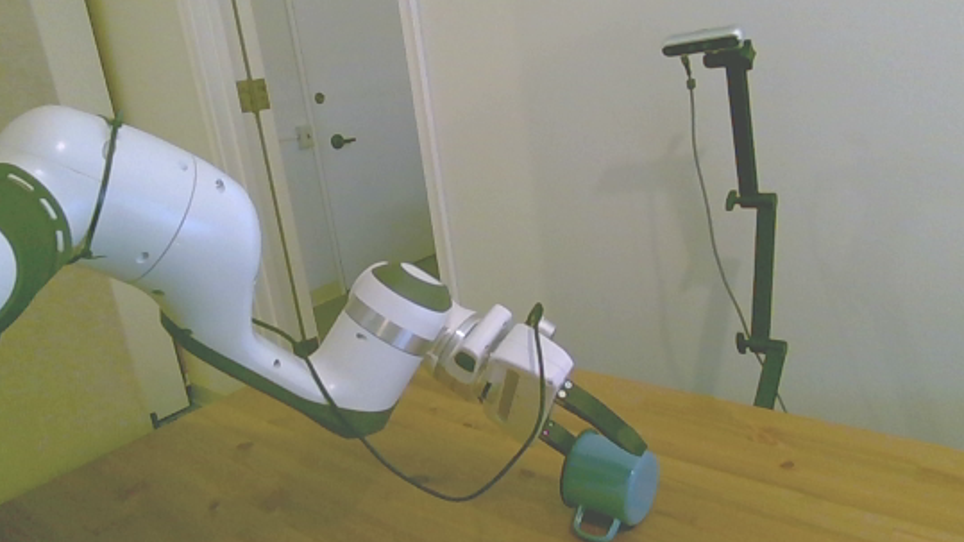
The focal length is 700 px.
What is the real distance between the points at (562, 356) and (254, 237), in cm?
30.5
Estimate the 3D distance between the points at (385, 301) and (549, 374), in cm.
17.0
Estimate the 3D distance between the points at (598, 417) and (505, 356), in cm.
11.1
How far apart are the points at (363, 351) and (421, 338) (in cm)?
5.6
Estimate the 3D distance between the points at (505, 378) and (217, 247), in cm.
33.1
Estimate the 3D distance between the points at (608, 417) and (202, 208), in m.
0.423
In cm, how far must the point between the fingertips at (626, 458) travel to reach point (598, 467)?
4.6
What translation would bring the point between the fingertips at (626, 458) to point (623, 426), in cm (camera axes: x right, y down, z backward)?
-1.1, -4.2, 3.4
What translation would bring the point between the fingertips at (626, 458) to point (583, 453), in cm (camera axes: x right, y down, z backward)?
-3.8, 0.7, -4.1
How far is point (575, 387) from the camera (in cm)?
69.8
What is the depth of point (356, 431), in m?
0.677
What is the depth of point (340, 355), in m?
0.674
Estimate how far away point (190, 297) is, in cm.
53.8
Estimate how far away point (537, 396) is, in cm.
70.6
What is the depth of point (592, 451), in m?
0.769
